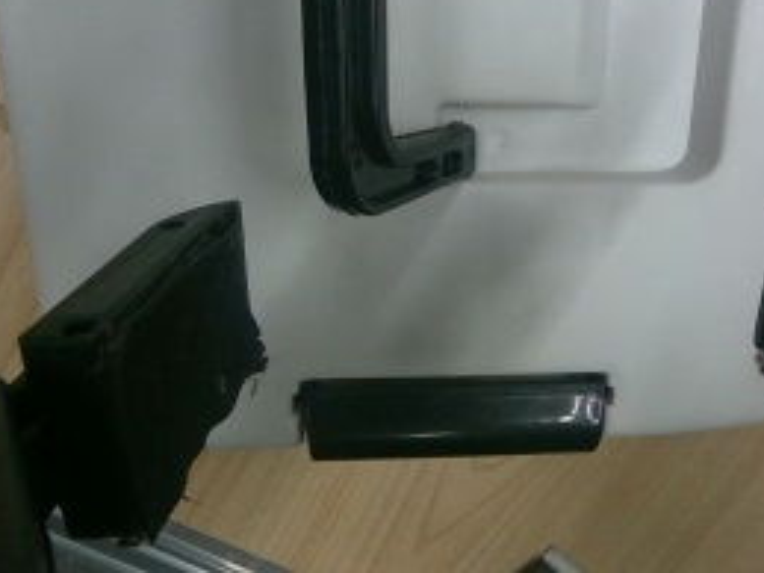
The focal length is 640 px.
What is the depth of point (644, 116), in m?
0.135
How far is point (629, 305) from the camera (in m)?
0.142
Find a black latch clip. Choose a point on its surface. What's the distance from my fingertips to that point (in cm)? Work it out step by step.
Where the fingertips would meet: at (500, 261), depth ≈ 11.4 cm
Black latch clip: at (455, 414), depth ≈ 14.3 cm
Forward = object depth - fingertip depth = 14.3 - 11.4 = 2.9 cm
Right of the fingertips ≈ -0.7 cm
Down from the fingertips ≈ 3.6 cm
Straight-line distance = √(forward² + right² + down²) = √(2.9² + (-0.7)² + 3.6²) = 4.7 cm
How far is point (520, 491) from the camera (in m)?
0.179
